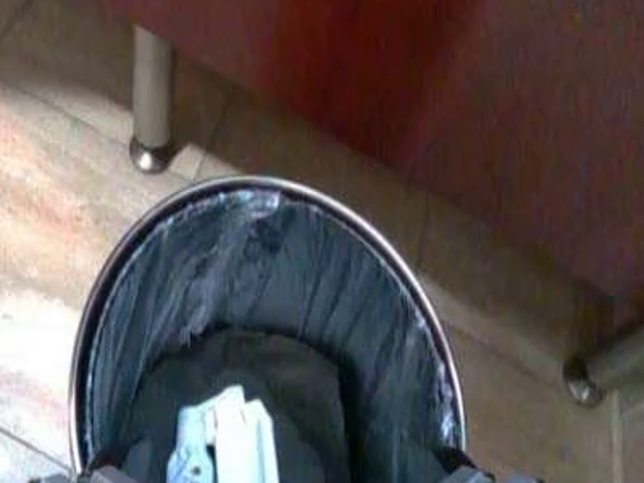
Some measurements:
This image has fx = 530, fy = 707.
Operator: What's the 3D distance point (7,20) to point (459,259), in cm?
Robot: 65.3 cm
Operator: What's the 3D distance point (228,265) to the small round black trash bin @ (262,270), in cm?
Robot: 2.8 cm
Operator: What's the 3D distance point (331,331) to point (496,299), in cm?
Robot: 36.6 cm
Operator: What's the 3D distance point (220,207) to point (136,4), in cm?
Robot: 21.5 cm
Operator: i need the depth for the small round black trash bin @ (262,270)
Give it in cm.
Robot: 40.8 cm
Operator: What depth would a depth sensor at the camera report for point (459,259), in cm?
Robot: 73.3 cm
